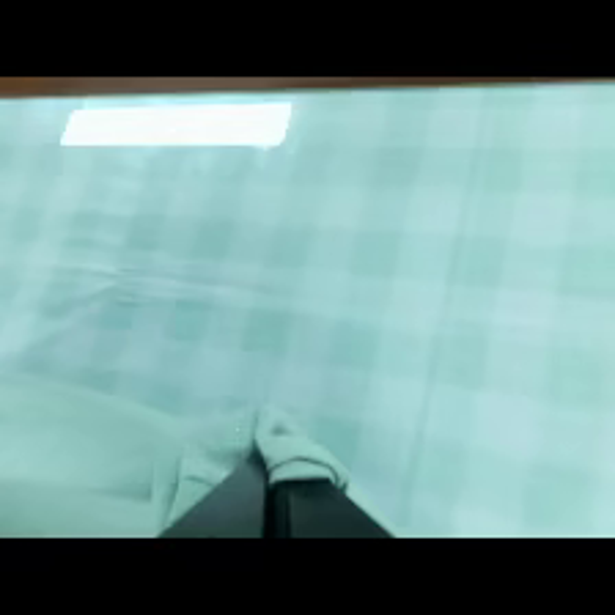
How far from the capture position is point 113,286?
609mm

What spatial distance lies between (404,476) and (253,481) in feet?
1.025

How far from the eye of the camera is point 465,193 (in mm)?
501

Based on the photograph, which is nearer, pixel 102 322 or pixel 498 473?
pixel 498 473

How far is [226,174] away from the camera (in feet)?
1.948

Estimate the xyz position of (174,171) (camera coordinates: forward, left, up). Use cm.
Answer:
(61.9, 9.1, 16.8)

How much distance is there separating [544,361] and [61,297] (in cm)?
44.9

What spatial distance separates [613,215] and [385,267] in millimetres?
165

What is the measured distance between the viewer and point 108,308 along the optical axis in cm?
60.4

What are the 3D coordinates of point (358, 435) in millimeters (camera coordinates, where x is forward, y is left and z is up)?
(475, -69, -71)

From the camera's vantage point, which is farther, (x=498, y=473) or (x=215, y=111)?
(x=215, y=111)

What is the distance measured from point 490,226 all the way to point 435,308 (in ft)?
0.251

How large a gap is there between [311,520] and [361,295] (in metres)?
0.386

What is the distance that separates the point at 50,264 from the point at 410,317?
1.248 ft

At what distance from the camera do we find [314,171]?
559mm

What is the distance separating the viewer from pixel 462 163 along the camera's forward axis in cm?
50.9

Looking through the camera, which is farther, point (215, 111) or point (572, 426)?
point (215, 111)

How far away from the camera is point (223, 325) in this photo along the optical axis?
1.804 feet

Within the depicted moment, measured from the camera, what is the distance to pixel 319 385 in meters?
0.499

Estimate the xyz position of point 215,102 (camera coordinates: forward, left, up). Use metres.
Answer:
(0.622, 0.051, 0.236)

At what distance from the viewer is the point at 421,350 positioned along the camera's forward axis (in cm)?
48.0
